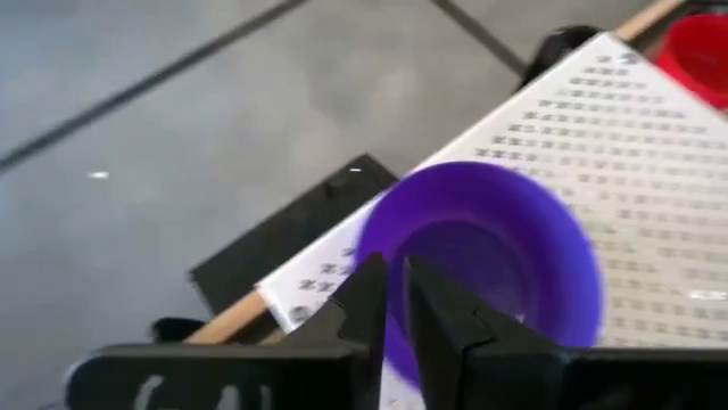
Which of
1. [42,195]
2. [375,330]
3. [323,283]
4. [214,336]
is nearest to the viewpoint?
[375,330]

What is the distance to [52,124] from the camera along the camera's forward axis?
147.6 centimetres

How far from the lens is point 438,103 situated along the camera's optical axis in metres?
1.450

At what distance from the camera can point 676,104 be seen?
0.825ft

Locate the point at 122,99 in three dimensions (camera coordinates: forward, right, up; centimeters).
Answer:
(150.7, -101.0, 44.9)

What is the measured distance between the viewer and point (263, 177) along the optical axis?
1.356m

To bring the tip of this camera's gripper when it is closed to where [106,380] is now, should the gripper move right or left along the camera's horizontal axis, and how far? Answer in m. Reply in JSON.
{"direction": "left", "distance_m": 0.035}

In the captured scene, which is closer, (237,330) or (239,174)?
(237,330)

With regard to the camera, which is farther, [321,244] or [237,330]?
[237,330]

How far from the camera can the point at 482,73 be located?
1492 mm

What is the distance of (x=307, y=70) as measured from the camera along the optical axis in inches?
60.24

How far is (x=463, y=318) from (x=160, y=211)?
4.812 feet

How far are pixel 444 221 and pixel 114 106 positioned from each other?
5.690 ft

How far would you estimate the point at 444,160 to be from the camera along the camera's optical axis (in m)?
0.246

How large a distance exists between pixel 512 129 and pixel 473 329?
218mm

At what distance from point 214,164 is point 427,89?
0.878m

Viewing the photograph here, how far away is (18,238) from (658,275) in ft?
5.884

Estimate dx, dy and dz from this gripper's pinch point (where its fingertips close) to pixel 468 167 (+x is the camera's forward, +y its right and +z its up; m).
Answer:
(0.081, 0.042, 0.040)

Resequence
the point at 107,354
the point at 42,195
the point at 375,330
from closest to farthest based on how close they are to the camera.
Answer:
the point at 107,354
the point at 375,330
the point at 42,195

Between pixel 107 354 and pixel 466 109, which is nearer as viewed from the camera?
pixel 107 354

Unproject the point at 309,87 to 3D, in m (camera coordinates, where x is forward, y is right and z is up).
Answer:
(1.497, -0.231, 0.493)

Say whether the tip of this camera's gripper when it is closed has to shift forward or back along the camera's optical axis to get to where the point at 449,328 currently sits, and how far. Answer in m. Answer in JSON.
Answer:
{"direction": "back", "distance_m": 0.044}

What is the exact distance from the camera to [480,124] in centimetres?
25.4

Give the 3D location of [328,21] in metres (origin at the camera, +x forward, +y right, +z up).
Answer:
(1.631, -0.171, 0.833)

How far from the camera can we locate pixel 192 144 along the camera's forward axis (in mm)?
1417

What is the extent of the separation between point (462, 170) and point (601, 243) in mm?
105

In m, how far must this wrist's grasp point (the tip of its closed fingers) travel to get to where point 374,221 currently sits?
0.081
